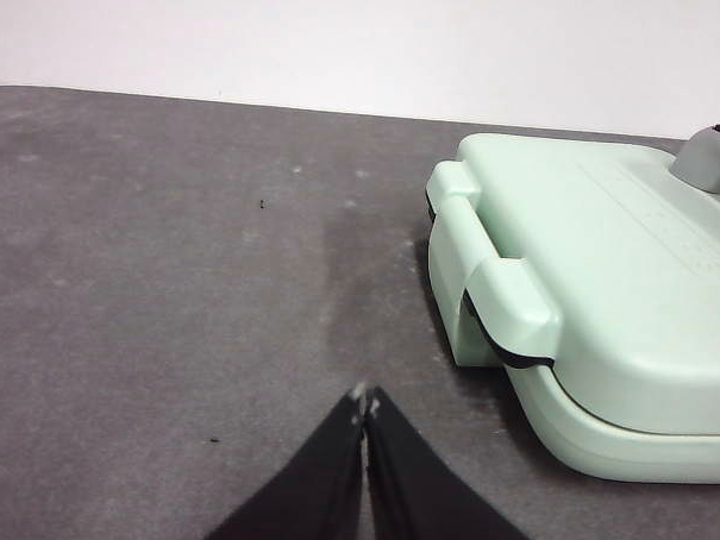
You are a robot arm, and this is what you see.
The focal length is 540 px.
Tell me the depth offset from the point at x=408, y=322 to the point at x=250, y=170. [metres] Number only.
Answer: 0.170
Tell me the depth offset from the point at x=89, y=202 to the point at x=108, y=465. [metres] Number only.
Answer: -0.189
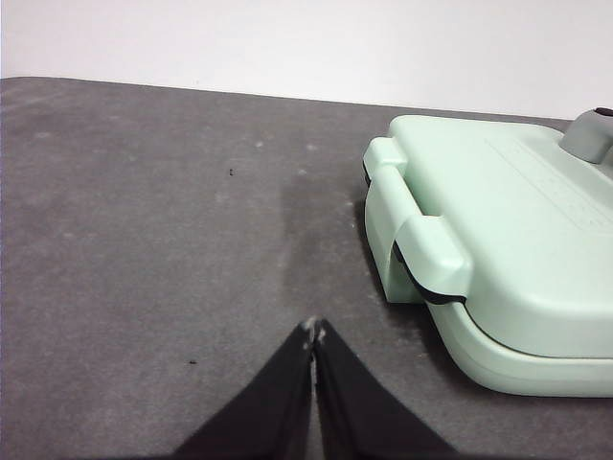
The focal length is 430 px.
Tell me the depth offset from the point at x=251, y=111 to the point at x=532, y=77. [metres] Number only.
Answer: 0.101
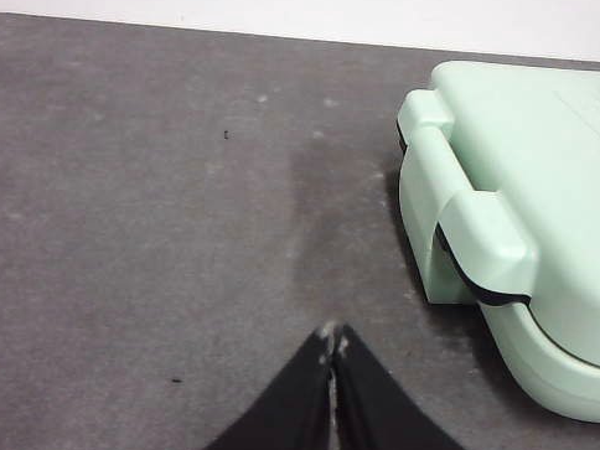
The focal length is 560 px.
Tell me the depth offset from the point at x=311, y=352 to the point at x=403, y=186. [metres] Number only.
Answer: 0.232
